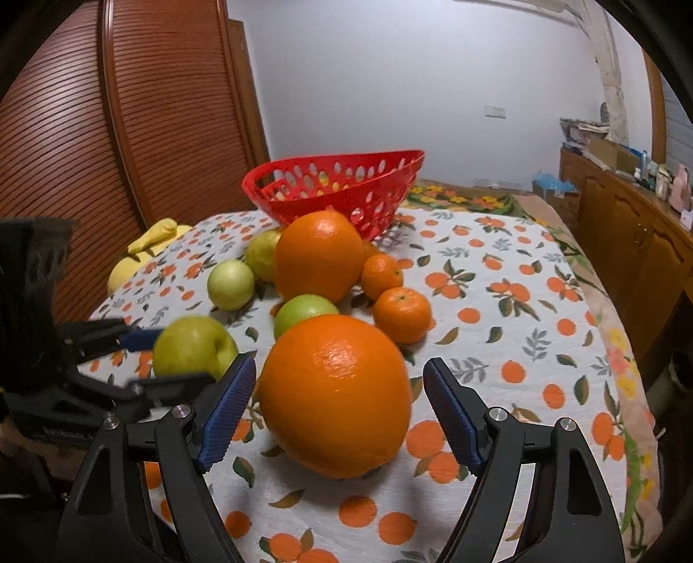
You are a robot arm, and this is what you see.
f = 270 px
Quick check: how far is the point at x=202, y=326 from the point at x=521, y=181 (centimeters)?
234.1 cm.
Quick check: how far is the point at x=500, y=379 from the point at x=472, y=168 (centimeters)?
213.2 cm.
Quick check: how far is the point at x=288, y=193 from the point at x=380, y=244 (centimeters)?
17.7 cm.
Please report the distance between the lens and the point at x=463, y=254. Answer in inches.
11.3 in.
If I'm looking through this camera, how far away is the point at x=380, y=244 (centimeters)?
33.0 cm.
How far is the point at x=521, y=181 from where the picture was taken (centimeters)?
166.5 cm.
